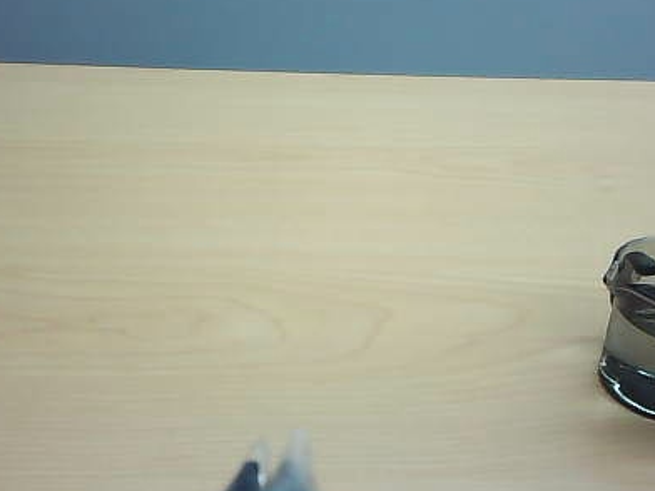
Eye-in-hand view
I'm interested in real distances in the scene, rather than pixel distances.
Length of the straight line joining the spot at (537, 164) and the spot at (473, 451)?
291 mm

How much more distant than the spot at (537, 164) is the spot at (104, 52)?
147 mm

How far back from the lens is the spot at (527, 169)?
542 mm

In this image, which is closer: the spot at (435, 286) or the spot at (473, 451)?
the spot at (473, 451)

Is the spot at (470, 249) nearer than 900 mm to the camera or not? (Y/N)
Y

Depth estimate for the spot at (304, 59), please.
704 mm

Please compute the straight-line distance between the spot at (527, 169) and the spot at (104, 52).
404 mm

